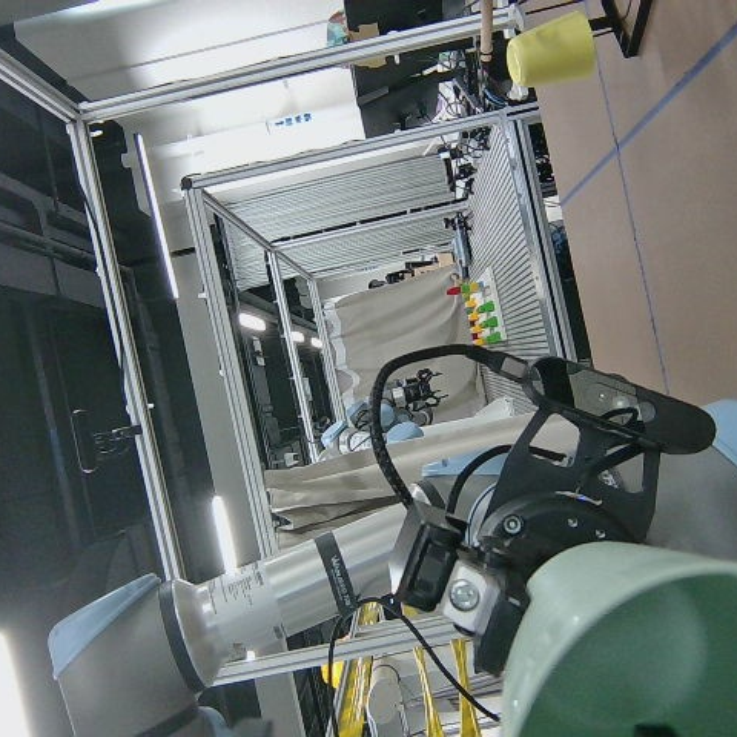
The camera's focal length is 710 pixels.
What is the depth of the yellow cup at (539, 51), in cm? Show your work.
Real span ≈ 9.7 cm
Edges: (506, 58), (592, 41)
Span in the image = √((592 − 506)² + (58 − 41)²) = 88 px
Distance from the camera = focal length × real span / span in the image = 710 × 9.7 / 88 = 78.3 cm
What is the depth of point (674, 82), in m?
0.79
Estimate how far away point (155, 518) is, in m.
1.46
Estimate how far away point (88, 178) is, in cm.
143.4
